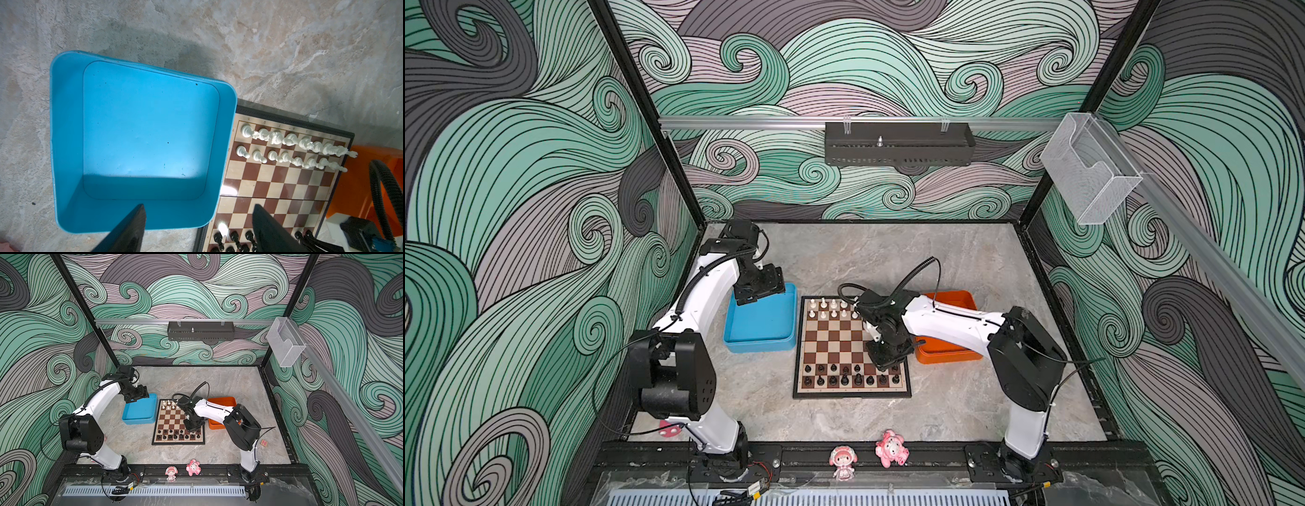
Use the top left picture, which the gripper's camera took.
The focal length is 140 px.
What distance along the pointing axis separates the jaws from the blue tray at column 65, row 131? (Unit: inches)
3.0
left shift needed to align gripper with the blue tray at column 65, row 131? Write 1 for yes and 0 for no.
1
